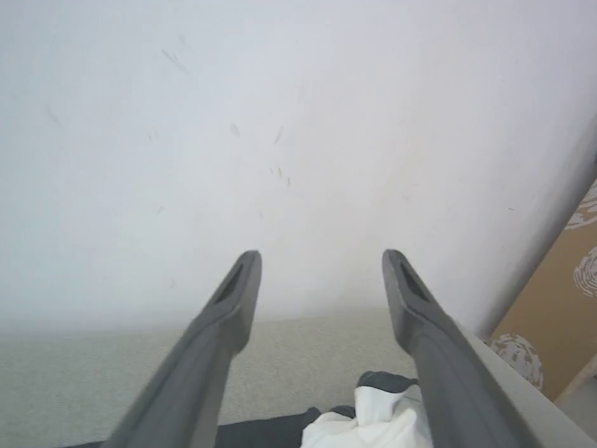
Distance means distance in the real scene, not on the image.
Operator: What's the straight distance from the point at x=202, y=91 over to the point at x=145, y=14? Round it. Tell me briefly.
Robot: Somewhere around 10cm.
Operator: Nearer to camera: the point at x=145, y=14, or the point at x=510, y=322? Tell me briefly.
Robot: Closer: the point at x=145, y=14
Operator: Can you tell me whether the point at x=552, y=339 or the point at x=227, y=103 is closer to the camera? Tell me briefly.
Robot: Going with the point at x=227, y=103.
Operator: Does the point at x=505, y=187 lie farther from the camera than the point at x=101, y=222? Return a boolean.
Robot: true
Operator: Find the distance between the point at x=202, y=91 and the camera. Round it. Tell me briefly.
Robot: 41cm or so.
